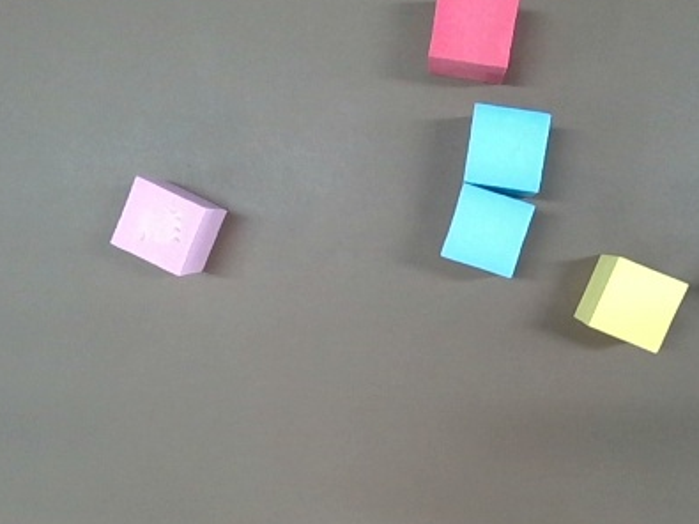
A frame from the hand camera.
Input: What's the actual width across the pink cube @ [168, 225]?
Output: Approximately 0.077 metres.
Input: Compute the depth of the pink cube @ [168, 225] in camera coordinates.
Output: Roughly 0.553 metres from the viewpoint.
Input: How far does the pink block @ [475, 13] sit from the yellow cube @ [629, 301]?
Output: Roughly 0.252 metres in a straight line.
